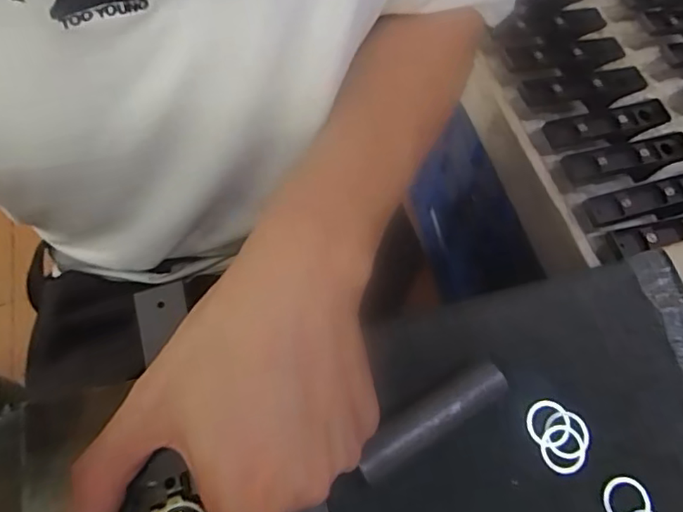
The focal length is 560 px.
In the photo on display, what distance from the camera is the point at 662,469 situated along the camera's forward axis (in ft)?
1.038

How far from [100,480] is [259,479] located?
0.068m

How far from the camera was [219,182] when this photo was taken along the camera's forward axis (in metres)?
0.342

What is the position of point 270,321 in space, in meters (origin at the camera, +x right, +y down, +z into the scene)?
(-0.029, 0.026, 0.234)

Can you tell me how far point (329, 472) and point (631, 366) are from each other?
0.700ft

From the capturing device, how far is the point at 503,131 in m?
0.575

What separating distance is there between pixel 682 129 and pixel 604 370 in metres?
0.368

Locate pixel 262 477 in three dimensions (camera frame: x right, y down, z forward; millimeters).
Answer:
(-29, 83, 221)

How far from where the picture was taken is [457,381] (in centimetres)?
31.3

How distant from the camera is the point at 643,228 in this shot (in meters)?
0.509

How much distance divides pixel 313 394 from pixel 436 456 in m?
0.118

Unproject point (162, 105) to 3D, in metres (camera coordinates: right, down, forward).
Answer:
(-0.089, -0.076, 0.281)

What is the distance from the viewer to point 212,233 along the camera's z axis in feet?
1.306

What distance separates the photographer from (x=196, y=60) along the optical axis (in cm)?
26.6

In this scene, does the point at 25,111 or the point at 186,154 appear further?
the point at 186,154

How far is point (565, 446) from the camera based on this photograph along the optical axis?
1.056 feet

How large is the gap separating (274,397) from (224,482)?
3.5 cm

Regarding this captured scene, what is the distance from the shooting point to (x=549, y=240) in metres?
0.556

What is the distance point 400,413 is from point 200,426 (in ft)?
0.387

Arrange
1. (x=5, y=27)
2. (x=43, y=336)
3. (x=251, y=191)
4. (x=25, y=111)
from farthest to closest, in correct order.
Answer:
(x=43, y=336)
(x=251, y=191)
(x=25, y=111)
(x=5, y=27)

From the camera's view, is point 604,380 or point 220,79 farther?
point 604,380

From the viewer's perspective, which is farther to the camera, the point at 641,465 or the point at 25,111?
the point at 641,465

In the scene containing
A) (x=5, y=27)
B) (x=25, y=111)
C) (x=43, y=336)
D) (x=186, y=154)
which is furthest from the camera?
(x=43, y=336)
